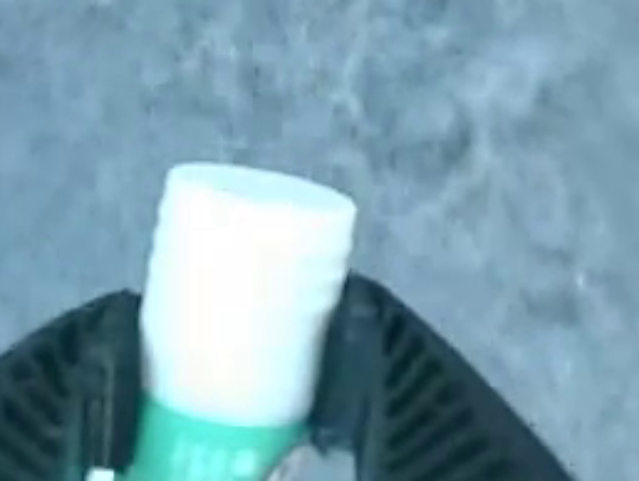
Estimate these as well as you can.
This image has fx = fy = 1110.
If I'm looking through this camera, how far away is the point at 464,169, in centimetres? Roughly 20.0 cm
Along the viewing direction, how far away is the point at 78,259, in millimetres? Roughly 217 mm
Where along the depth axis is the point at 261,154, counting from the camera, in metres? Roughly 0.204 m
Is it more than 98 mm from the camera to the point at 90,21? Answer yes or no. Yes
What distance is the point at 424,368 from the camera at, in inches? Roughly 4.6 in
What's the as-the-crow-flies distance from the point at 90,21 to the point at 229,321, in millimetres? Roughly 99 mm
